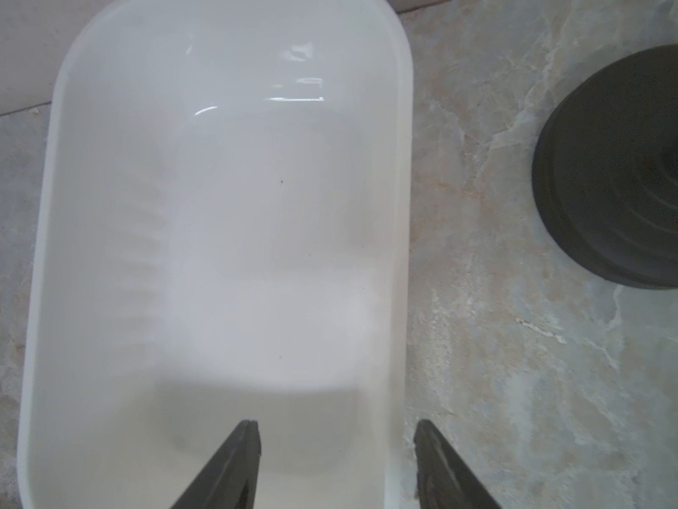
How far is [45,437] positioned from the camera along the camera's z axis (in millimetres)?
126

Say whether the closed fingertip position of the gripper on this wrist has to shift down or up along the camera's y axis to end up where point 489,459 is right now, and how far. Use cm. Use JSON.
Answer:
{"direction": "down", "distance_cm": 5.2}

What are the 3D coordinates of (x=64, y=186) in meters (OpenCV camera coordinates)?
(-0.136, -0.031, 0.140)

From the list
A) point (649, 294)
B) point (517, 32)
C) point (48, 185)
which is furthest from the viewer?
point (517, 32)

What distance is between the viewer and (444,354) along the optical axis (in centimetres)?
16.4

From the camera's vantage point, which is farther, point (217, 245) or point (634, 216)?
point (217, 245)

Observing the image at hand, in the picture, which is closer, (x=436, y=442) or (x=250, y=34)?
(x=436, y=442)

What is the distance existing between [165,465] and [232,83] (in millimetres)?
230

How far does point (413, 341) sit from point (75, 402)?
18.1 centimetres

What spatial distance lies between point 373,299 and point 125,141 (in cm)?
17.3

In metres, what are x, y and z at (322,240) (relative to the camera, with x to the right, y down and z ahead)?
(-0.011, -0.008, 0.182)

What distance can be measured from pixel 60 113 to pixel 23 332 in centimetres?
16.8

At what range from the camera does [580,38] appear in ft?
0.575

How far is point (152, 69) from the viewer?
168mm

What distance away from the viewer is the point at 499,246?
0.165 meters

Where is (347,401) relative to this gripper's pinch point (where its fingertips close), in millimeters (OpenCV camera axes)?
(6, 28, 76)

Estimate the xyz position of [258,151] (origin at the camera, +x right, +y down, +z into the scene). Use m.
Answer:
(-0.055, -0.064, 0.196)

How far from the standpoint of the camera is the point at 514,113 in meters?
0.172

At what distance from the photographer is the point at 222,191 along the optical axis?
196 mm

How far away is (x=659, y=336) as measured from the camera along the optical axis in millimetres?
152

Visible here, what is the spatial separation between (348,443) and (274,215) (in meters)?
0.139

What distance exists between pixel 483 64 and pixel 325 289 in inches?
6.33

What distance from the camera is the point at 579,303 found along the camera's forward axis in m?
0.158

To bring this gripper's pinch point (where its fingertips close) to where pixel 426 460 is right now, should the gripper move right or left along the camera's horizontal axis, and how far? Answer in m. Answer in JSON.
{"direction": "right", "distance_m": 0.026}

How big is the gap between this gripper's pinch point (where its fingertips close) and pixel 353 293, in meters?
0.089

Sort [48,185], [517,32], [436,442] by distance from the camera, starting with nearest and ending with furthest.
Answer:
1. [436,442]
2. [48,185]
3. [517,32]

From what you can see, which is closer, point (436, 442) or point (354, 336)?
point (436, 442)
